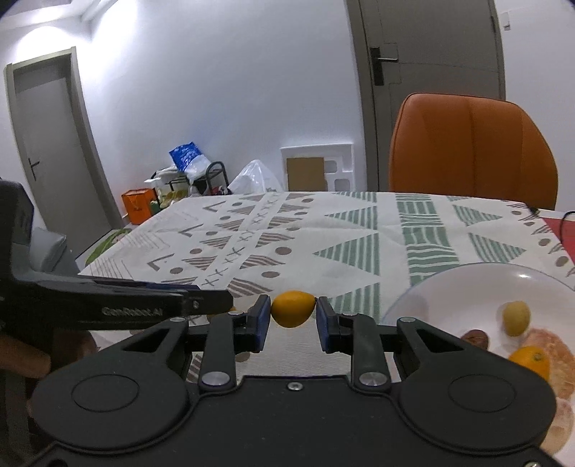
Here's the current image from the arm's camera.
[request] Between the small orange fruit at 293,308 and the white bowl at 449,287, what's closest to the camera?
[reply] small orange fruit
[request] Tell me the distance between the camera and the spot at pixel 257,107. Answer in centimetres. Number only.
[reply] 159.9
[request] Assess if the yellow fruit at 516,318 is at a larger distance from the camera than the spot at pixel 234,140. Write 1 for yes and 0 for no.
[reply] 0
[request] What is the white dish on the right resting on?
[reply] The white dish is on the table covered with a patterned cloth.
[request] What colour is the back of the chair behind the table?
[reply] The chair back is brownish orange.
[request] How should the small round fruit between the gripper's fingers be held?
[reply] Gently, without squeezing hard.
